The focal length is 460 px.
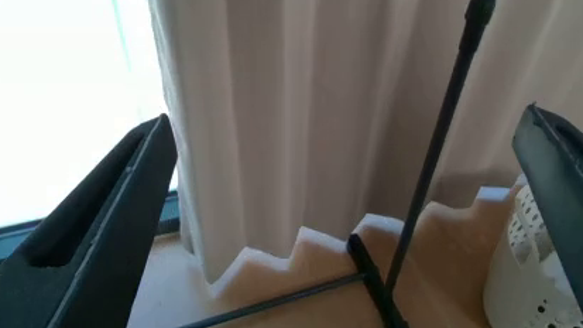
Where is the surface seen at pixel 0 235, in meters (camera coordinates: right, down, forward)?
(-0.749, 0.183, 1.222)

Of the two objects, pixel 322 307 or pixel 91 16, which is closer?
pixel 91 16

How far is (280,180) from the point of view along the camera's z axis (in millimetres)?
1048

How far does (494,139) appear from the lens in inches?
47.49

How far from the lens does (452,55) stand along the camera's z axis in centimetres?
97.1

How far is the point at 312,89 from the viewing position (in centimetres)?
96.2

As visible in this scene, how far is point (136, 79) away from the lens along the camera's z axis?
1.063 meters

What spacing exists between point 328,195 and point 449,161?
0.367 m

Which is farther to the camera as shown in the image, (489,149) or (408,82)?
(489,149)

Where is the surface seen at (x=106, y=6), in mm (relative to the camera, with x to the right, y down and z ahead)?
(-375, -320, 937)

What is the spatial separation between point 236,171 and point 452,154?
60.5 centimetres

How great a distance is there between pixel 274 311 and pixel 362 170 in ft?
1.372

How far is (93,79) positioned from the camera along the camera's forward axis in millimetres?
1036

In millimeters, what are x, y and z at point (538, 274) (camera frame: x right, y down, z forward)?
(473, 212, 867)

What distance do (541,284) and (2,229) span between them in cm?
128.0

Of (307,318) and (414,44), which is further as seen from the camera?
(307,318)

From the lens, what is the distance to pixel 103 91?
106.1 cm

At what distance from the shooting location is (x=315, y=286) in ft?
4.011

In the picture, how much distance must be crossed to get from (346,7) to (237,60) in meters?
0.219

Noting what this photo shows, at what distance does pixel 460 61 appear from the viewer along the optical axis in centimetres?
65.9

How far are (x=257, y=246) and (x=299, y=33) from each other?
0.614 meters
